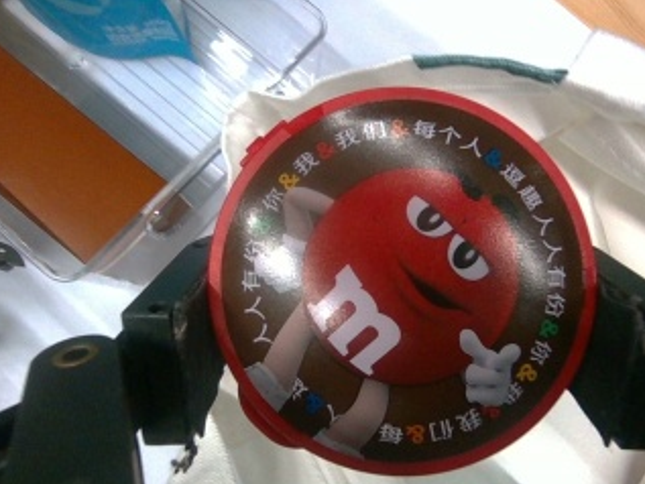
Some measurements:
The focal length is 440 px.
what depth is the point at (78, 153) at
[cm] Roughly is fine.
20 centimeters

Estimate the true distance between the point at (104, 326) and the point at (88, 454). [cm] Roughly is fine.
22 centimeters

i need the depth for the point at (19, 80)
[cm] Roughly is fine.
20 centimeters

Tell me which of the point at (37, 310) and the point at (418, 354) sits nearer to the lens.
The point at (418, 354)

